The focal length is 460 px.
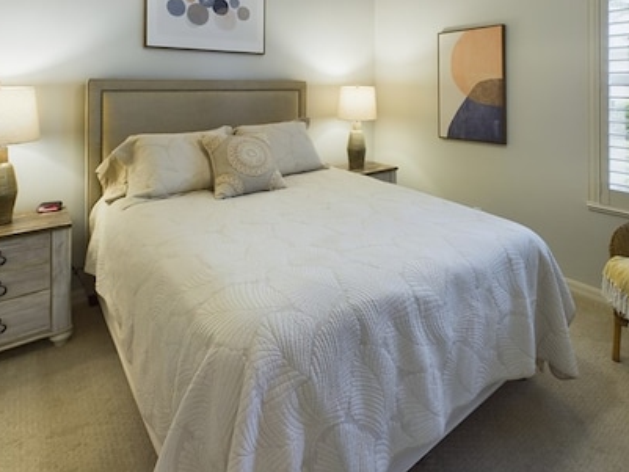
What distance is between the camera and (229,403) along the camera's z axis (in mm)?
1159

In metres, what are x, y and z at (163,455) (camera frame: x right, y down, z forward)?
(-0.37, 0.54, 1.22)

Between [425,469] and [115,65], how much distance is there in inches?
111

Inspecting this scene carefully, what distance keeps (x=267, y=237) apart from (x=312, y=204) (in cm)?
57

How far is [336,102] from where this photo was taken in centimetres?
408

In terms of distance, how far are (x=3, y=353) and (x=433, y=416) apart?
2.25 m

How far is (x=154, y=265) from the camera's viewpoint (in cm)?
171

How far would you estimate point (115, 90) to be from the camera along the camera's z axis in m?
2.87

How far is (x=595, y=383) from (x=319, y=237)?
1471mm

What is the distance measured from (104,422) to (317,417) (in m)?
1.22

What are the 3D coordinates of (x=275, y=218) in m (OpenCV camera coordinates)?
(-0.17, -0.09, 2.13)

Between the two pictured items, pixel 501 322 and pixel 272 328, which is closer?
pixel 272 328

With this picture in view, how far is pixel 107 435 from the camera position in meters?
1.96

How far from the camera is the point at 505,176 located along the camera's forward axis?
333 cm

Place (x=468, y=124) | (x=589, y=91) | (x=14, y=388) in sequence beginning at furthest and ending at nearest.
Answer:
(x=468, y=124) → (x=589, y=91) → (x=14, y=388)

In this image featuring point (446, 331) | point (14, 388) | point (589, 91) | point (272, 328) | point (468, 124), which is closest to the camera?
point (272, 328)

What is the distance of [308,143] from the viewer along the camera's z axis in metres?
3.26

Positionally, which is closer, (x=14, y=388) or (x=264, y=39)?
(x=14, y=388)

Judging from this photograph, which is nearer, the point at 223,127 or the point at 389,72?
the point at 223,127

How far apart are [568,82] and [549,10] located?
0.50m

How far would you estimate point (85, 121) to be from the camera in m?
2.86

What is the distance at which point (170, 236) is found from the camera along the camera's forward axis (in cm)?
192

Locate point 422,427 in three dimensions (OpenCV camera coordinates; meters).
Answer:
(0.33, 0.57, 1.44)
